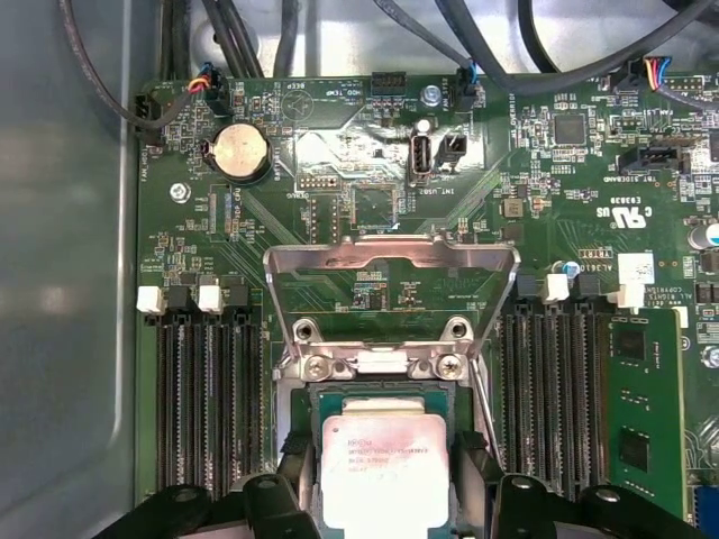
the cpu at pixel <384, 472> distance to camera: 15 cm.
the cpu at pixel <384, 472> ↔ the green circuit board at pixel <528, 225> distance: 10 cm.
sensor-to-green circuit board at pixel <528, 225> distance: 16 cm.
